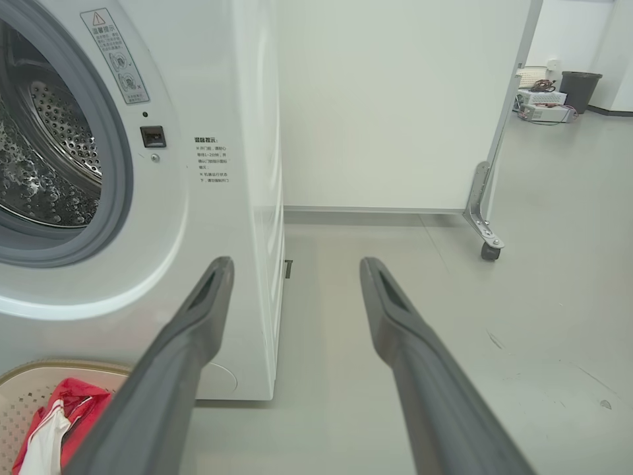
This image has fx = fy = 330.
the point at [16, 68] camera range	55 centimetres.
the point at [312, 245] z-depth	102 centimetres.
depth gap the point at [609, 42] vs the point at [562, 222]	167 centimetres.
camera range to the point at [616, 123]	267 centimetres.
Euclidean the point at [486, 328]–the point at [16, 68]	108 centimetres.
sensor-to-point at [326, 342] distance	68 centimetres.
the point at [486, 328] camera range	73 centimetres.
